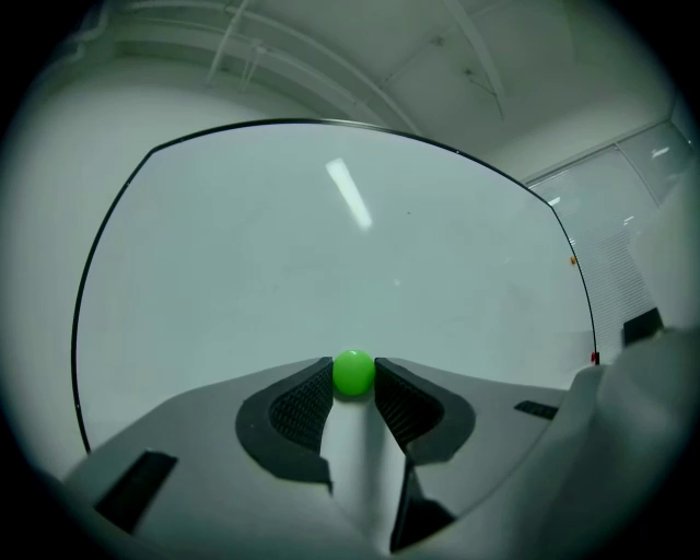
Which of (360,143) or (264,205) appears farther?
(360,143)

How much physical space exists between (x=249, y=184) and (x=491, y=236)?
0.30 m

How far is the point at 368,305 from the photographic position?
120mm

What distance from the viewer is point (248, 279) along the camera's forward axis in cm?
10.8

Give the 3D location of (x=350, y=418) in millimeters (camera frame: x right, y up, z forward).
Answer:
(-1, -93, 90)

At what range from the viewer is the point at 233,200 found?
0.13 meters

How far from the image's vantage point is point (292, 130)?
18.6 cm

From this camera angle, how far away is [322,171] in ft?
0.53

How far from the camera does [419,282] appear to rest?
135 mm

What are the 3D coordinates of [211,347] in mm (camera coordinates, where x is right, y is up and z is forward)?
(-95, -47, 87)

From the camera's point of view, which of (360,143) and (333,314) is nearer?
(333,314)

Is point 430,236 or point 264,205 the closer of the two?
point 264,205

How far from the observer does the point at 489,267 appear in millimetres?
163

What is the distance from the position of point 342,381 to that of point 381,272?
3.34 inches

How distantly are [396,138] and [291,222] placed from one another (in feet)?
0.81

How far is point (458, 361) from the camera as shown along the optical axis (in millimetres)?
117

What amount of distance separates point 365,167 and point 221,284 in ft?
0.63

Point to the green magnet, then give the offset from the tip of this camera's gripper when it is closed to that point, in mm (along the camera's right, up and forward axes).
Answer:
(352,374), offset (-8, -10, -11)

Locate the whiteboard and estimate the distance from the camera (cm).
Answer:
(328, 240), 13.2 cm
